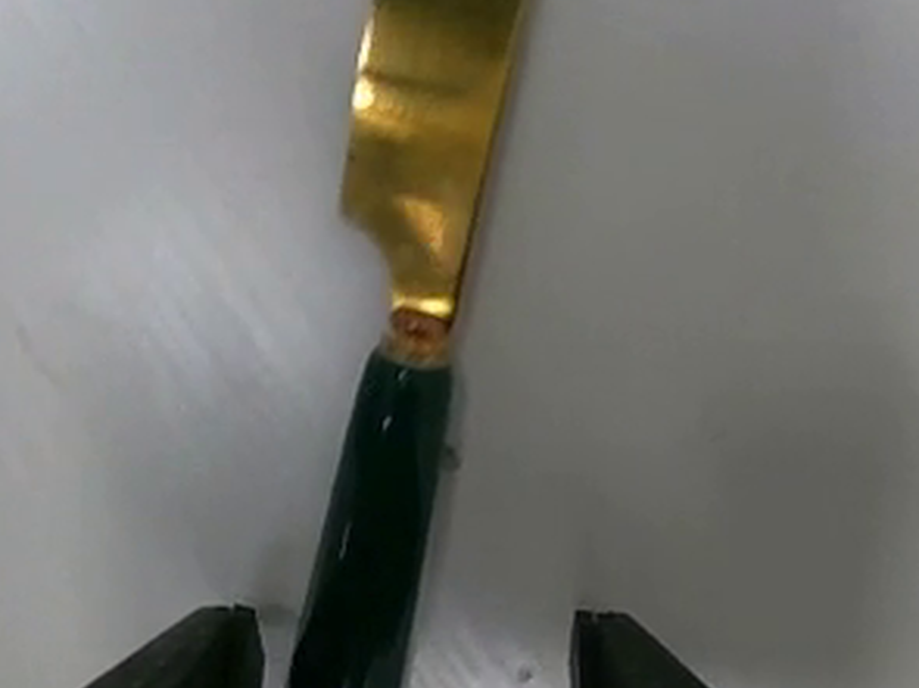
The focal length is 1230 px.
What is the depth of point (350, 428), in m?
0.139
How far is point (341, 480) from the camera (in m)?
0.140
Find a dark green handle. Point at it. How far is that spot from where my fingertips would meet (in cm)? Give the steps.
Where the fingertips would meet: at (409, 640), depth: about 14.9 cm
Dark green handle: at (350, 661), depth: about 14.2 cm
Forward = object depth - fingertip depth = 14.2 - 14.9 = -0.7 cm
Right of the fingertips: about -0.7 cm
Down from the fingertips: about 0.2 cm
Straight-line distance = sqrt(forward^2 + right^2 + down^2) = sqrt((-0.7)^2 + (-0.7)^2 + 0.2^2) = 1.0 cm
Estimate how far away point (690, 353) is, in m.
0.136
